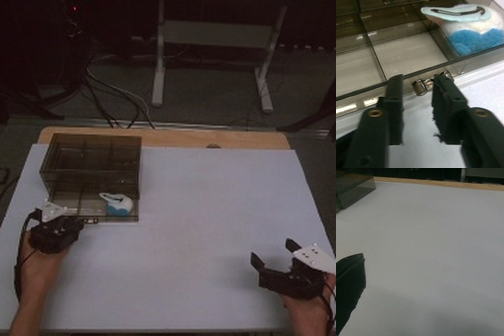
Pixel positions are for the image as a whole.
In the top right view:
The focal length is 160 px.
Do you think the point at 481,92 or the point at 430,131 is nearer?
the point at 430,131

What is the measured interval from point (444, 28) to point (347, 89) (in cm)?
11.0

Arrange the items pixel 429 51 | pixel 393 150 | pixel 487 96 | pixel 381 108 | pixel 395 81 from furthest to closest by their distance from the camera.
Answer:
pixel 429 51, pixel 487 96, pixel 393 150, pixel 395 81, pixel 381 108

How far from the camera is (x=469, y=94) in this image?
0.498 feet

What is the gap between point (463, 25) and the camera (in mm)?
154

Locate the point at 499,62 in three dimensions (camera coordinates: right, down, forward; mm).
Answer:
(85, -23, 179)

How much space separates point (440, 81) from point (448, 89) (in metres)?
0.01

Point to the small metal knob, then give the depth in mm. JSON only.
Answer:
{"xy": [420, 85], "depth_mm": 112}

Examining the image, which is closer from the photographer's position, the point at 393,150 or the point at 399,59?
the point at 393,150

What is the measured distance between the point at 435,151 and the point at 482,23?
0.406 ft

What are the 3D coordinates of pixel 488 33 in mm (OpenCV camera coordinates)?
(63, -48, 156)

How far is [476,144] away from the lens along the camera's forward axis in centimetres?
6.3

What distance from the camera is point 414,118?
0.433 feet

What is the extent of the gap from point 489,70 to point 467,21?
2.20 inches

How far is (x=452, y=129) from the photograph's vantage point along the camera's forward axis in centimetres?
8.1

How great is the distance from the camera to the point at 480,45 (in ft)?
0.51

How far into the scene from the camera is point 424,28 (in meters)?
0.19

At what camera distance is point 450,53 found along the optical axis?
173 millimetres
